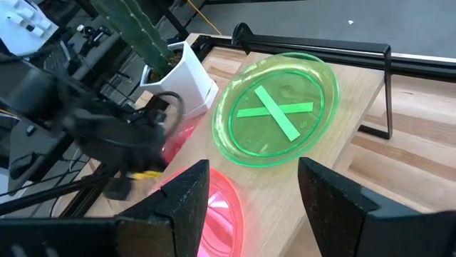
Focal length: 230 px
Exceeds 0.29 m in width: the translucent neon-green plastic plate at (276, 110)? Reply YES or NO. NO
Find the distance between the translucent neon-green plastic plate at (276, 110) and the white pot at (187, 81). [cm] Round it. approx. 29 cm
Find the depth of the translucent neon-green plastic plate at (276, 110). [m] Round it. approx. 0.28 m
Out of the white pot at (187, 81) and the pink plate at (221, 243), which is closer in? the pink plate
